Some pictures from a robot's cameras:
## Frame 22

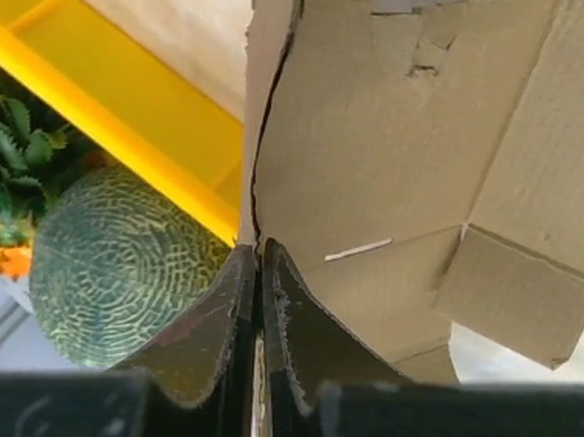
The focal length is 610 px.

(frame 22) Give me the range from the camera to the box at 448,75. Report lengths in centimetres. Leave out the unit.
19.5

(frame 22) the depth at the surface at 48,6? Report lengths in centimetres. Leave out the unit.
29.2

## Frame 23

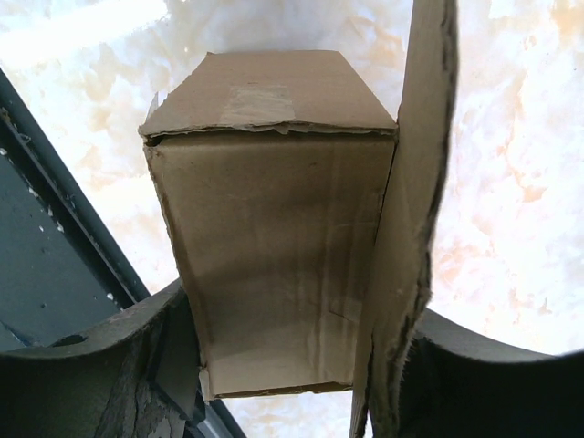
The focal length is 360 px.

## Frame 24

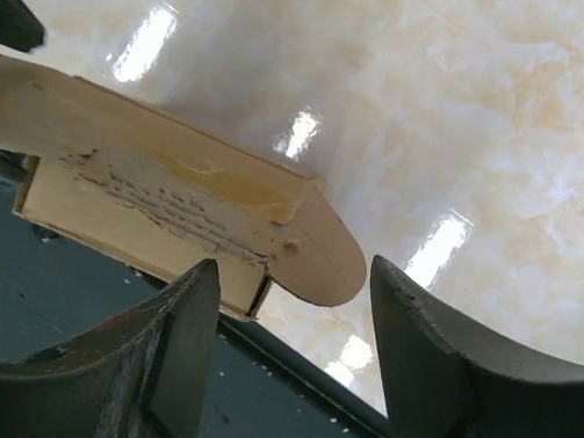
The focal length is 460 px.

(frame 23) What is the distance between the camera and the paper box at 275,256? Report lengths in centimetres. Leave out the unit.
10.2

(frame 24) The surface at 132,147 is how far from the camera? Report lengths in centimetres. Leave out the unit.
15.0

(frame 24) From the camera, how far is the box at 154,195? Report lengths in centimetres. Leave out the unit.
14.4

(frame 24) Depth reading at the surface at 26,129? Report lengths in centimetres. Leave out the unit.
14.3

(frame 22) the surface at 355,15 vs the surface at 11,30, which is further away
surface at 11,30

